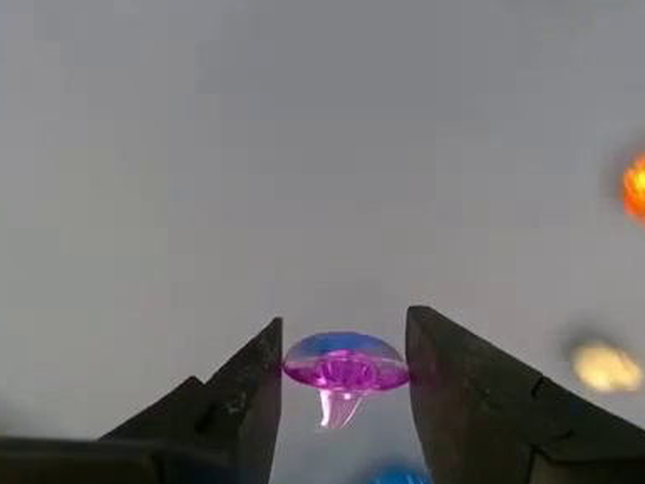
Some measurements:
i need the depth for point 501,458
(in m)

Roughly 0.068 m

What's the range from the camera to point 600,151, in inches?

Roughly 7.2 in

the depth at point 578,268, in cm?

Roughly 20.2 cm

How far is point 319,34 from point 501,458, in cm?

Roughly 12.6 cm

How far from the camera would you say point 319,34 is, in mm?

Roughly 157 mm

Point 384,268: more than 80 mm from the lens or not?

Yes

